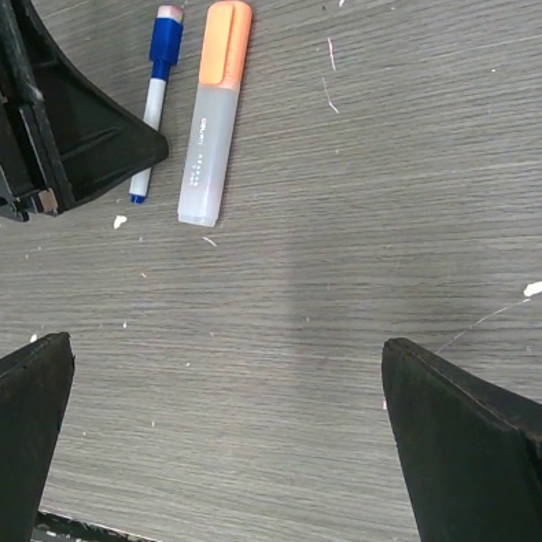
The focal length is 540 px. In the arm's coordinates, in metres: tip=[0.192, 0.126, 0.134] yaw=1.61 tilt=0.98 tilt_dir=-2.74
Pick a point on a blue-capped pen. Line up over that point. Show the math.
Blue-capped pen: pixel (168, 24)
Spot straight below the gripper: (352, 324)
Offset right in the picture ≈ -0.097 m
Offset up in the picture ≈ 0.165 m
Picture right, in the arm's axes = (cos(yaw), sin(yaw)) = (cos(1.61), sin(1.61)) = (-0.039, 0.999)
Picture up, in the arm's axes = (-sin(yaw), cos(yaw)) = (-0.999, -0.039)
Move = offset right × picture right + offset up × picture up = -0.097 × (-0.039, 0.999) + 0.165 × (-0.999, -0.039) = (-0.161, -0.103) m
Target = tip + move = (0.192, 0.126) + (-0.161, -0.103) = (0.031, 0.023) m
Length of the move = √((-0.161)² + (-0.103)²) = 0.191 m
Already lined up (within 0.02 m)? 0.191 ≥ 0.02, so no
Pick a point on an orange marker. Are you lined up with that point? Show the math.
Orange marker: pixel (229, 17)
Spot straight below the gripper: (352, 324)
Offset right in the picture ≈ -0.056 m
Offset up in the picture ≈ 0.156 m
Picture right, in the arm's axes = (cos(yaw), sin(yaw)) = (cos(1.61), sin(1.61)) = (-0.039, 0.999)
Picture up, in the arm's axes = (-sin(yaw), cos(yaw)) = (-0.999, -0.039)
Move = offset right × picture right + offset up × picture up = -0.056 × (-0.039, 0.999) + 0.156 × (-0.999, -0.039) = (-0.154, -0.062) m
Target = tip + move = (0.192, 0.126) + (-0.154, -0.062) = (0.038, 0.064) m
Length of the move = √((-0.154)² + (-0.062)²) = 0.166 m
Lined up (within 0.02 m)? 0.166 ≥ 0.02, so no
